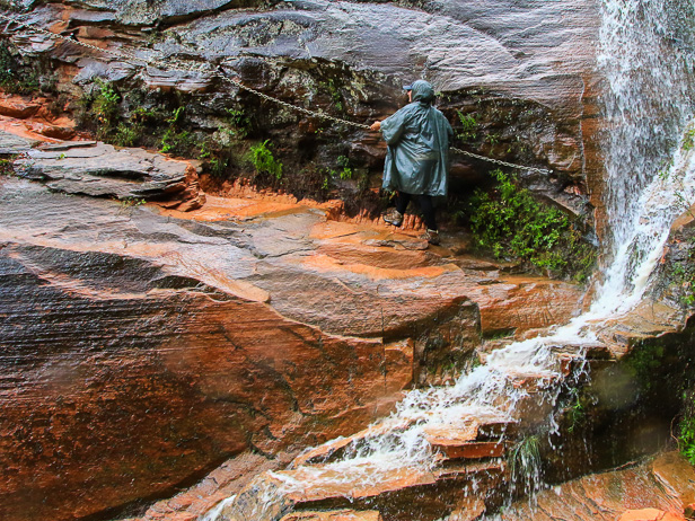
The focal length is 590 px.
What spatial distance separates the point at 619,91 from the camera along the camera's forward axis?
7202 millimetres

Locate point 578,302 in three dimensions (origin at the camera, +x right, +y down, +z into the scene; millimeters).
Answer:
(2615, 478, 6464)

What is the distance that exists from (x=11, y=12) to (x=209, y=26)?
8.94ft

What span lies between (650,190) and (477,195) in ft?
6.94

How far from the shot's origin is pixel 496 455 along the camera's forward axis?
489 cm

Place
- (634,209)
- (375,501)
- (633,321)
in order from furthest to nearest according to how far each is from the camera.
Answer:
(634,209), (633,321), (375,501)

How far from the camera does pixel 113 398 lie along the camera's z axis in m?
5.00

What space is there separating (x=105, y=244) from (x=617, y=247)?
5.50 meters

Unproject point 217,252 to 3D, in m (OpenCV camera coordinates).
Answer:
(-1.29, -0.10, 6.14)

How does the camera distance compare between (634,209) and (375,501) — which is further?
(634,209)

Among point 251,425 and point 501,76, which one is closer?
point 251,425

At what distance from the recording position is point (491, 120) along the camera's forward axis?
283 inches

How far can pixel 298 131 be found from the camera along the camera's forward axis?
7790 mm

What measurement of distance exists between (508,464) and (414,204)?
375 centimetres

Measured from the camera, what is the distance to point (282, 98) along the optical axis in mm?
7726

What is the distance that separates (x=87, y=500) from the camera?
484cm

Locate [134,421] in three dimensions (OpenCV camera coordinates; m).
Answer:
(-1.68, 1.28, 5.02)

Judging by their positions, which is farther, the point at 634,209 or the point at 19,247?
the point at 634,209

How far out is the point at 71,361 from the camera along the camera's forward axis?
5.01 m

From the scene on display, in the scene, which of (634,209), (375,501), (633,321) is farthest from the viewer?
(634,209)

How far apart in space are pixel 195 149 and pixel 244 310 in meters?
3.17

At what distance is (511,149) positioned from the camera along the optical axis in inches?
283

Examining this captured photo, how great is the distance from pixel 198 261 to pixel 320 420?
1.92 metres
